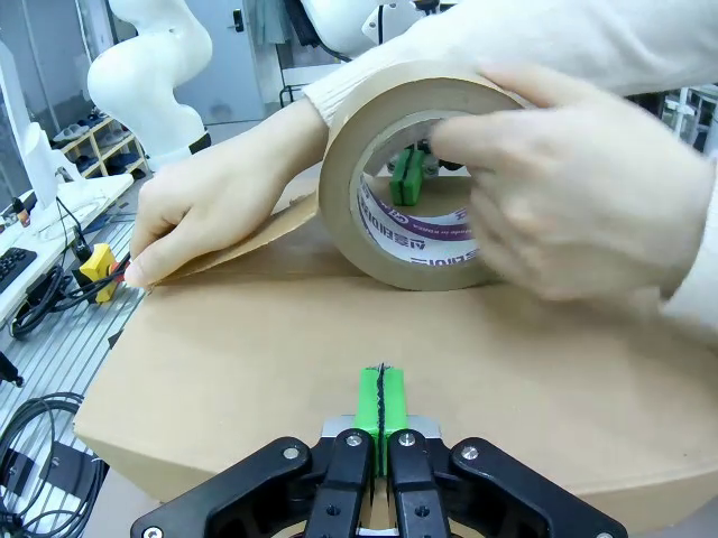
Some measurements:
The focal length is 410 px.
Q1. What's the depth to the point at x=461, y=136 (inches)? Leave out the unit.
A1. 6.3

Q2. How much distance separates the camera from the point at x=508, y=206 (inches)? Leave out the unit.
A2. 5.9

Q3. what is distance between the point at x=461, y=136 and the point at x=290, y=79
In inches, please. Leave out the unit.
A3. 164.2

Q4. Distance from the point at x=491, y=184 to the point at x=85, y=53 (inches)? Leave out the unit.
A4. 140.0

